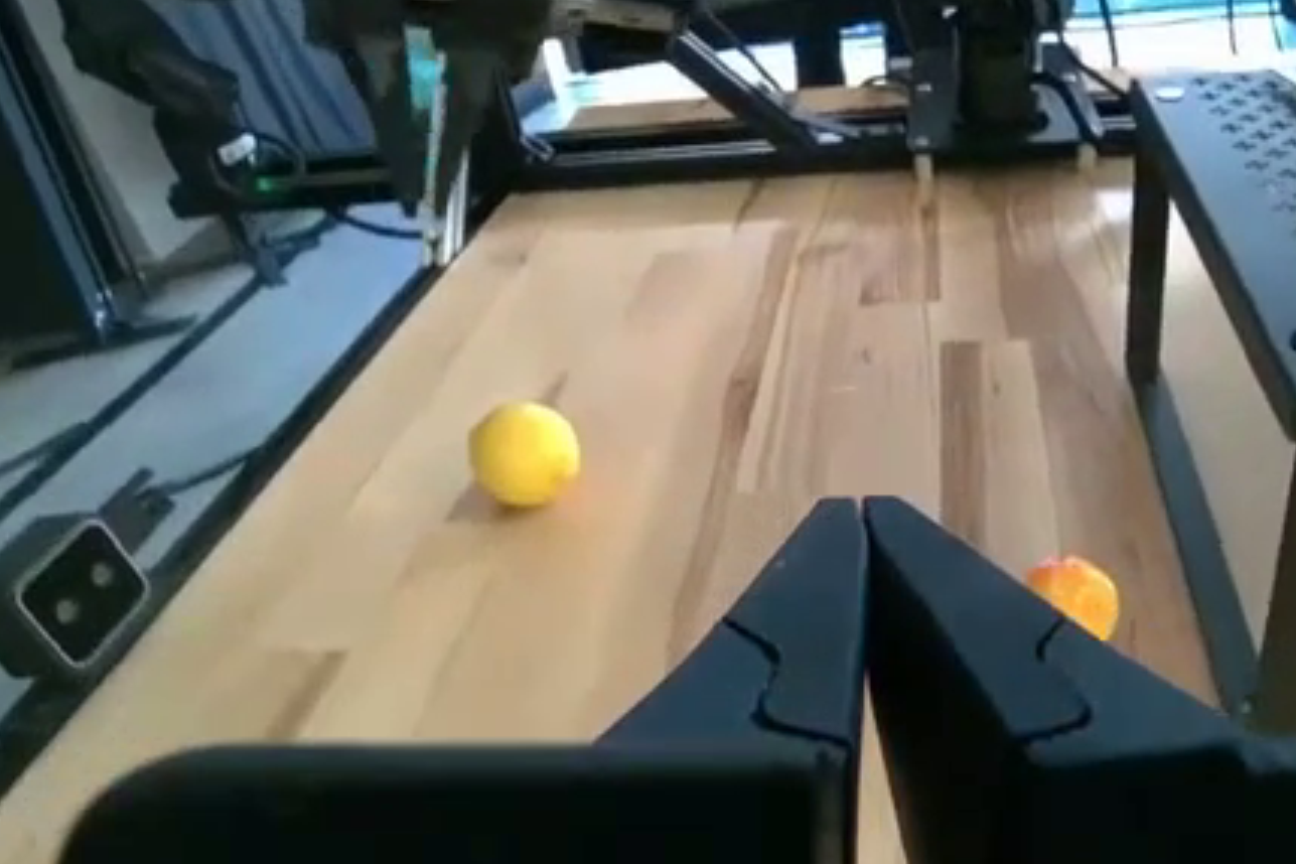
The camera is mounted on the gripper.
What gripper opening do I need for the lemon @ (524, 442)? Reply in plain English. In reality, the lemon @ (524, 442) is 4.5 centimeters wide.
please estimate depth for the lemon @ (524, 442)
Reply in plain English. Relative to the camera, the lemon @ (524, 442) sits at a depth of 40.7 centimeters.
